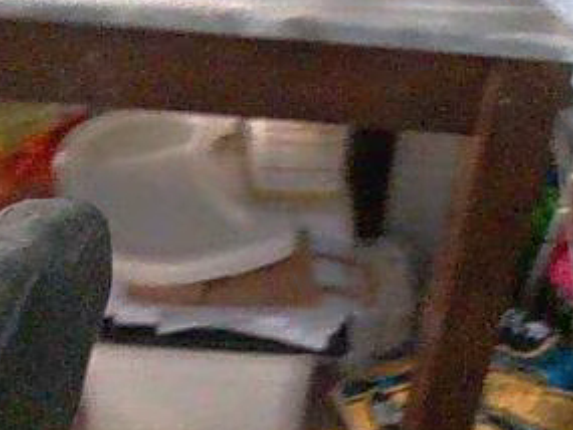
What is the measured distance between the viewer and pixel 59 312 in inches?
3.19

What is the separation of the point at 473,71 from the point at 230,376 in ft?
1.850

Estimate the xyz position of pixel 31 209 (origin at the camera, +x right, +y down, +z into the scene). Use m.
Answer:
(-0.028, -0.001, 0.091)

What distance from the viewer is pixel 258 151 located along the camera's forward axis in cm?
120.6

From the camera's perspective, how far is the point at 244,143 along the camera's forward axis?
1.307 meters

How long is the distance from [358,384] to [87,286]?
1.073m

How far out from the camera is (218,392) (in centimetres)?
106.7

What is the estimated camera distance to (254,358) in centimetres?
102.9

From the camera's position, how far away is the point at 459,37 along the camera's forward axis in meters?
0.603

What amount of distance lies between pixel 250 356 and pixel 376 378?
0.634 ft

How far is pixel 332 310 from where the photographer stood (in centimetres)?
104.1

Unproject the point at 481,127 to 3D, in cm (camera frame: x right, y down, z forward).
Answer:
(16.0, -7.2, 66.6)

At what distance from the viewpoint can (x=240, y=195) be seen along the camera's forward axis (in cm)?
120.2

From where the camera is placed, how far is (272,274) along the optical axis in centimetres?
109.2

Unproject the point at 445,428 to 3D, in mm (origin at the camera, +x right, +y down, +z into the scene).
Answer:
(165, 222, 849)
